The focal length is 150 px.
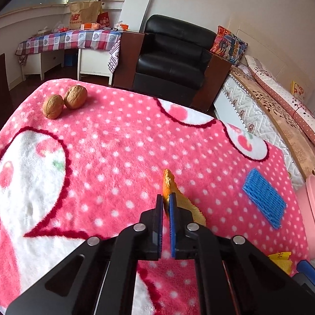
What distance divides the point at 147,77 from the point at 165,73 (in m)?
0.151

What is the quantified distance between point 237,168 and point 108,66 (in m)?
1.272

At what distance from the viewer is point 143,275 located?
9.1 cm

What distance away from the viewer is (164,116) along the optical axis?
0.219 meters

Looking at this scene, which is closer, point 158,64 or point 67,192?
point 67,192

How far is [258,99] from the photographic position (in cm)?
64.8

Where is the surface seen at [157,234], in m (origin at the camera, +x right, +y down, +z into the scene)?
(0.000, 0.042, 0.075)

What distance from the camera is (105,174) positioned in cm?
14.2

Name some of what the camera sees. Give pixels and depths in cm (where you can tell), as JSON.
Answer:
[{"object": "blanket", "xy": [121, 136], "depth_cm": 17.8}, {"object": "checkered side table", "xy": [68, 40]}, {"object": "black armchair", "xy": [177, 56], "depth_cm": 121.5}]

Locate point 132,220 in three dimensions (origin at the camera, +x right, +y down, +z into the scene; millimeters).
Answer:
(-22, 54, 121)

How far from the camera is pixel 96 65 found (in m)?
1.091

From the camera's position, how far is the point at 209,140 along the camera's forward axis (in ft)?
0.718

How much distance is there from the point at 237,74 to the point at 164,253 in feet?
4.257

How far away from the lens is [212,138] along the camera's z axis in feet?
0.734

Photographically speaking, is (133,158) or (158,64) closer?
(133,158)

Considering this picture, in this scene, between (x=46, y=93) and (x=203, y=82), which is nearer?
(x=46, y=93)

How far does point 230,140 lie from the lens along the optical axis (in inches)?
9.07

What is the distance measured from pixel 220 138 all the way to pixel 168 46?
57.30 inches
